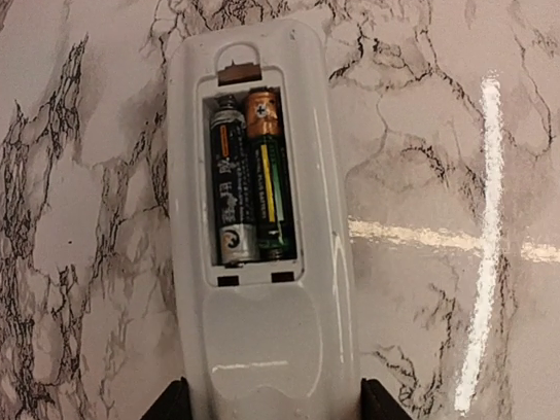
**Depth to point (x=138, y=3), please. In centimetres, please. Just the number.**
15.1

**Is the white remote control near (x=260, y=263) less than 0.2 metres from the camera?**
Yes

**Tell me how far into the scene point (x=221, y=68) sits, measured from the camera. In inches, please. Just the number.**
3.7

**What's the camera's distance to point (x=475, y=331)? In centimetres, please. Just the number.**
11.3

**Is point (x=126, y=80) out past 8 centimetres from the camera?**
Yes

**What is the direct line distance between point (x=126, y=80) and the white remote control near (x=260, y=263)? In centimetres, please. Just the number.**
11.6

